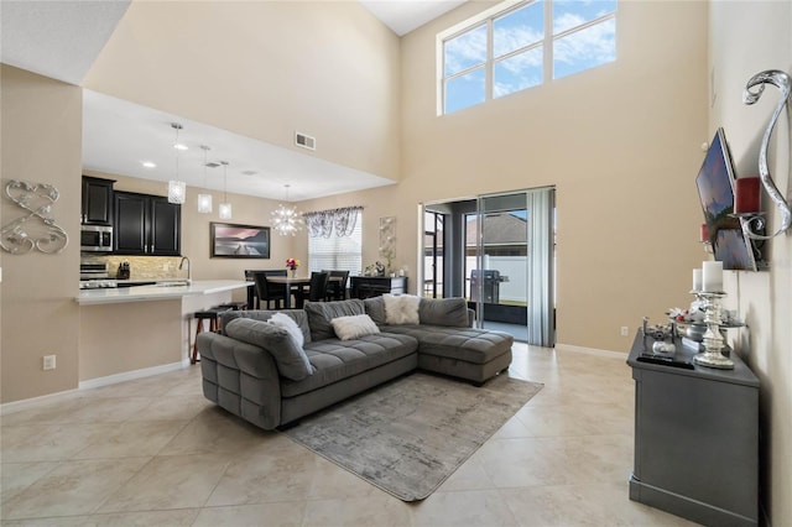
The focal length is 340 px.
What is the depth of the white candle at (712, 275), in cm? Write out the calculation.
Edges: (712, 261), (712, 293)
Actual size ≈ 18.9 cm
Size in the image = 293 - 261 = 32 px
Distance = focal length · actual size / size in the image = 340 · 18.9 / 32 = 200.8 cm
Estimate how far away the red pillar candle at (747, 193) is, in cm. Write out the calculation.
Edges: (747, 176), (747, 214)
Actual size ≈ 16.3 cm
Size in the image = 214 - 176 = 38 px
Distance = focal length · actual size / size in the image = 340 · 16.3 / 38 = 145.8 cm
